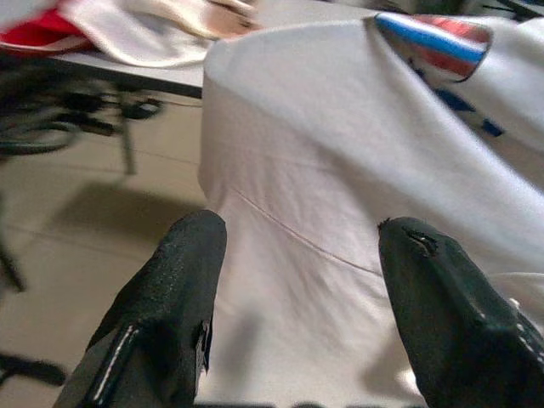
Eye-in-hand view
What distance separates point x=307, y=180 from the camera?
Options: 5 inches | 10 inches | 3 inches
10 inches
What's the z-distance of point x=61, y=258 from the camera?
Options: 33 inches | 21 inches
33 inches
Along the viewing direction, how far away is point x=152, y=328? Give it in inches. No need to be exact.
2 inches
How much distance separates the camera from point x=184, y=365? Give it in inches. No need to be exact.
3 inches
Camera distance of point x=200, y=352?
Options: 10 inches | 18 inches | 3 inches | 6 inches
3 inches
